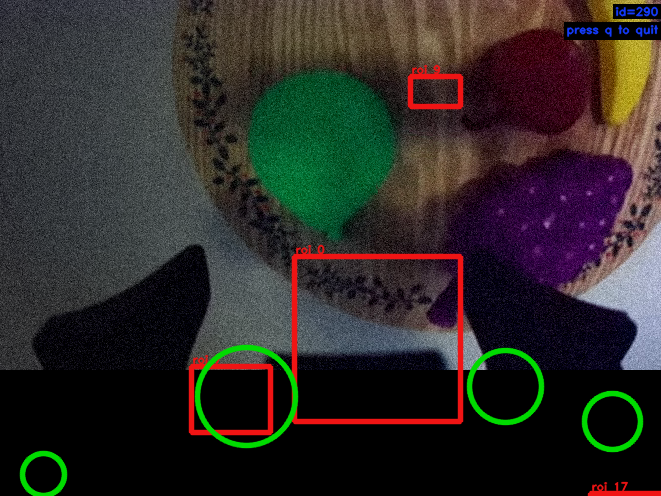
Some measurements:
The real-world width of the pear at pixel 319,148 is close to 7cm.
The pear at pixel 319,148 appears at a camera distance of 16cm.
